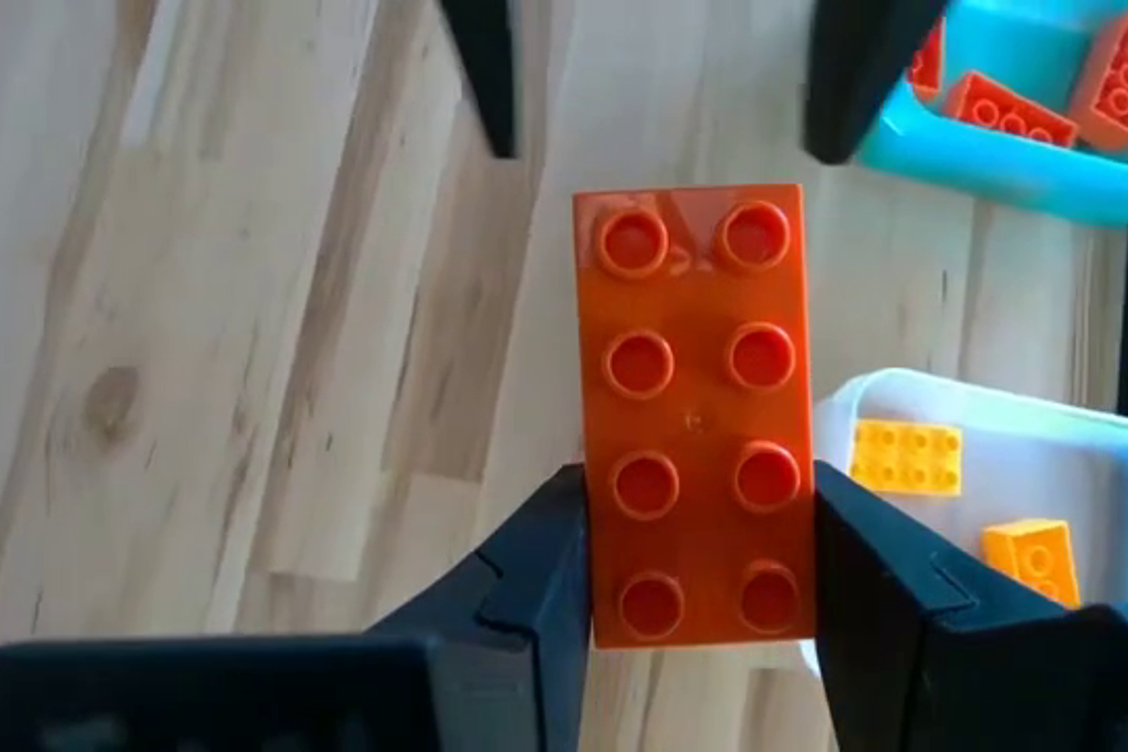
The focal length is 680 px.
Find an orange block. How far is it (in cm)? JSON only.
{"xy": [688, 253], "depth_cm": 9.2}
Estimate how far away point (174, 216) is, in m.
0.284
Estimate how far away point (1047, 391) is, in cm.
35.3
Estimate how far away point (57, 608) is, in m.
0.264
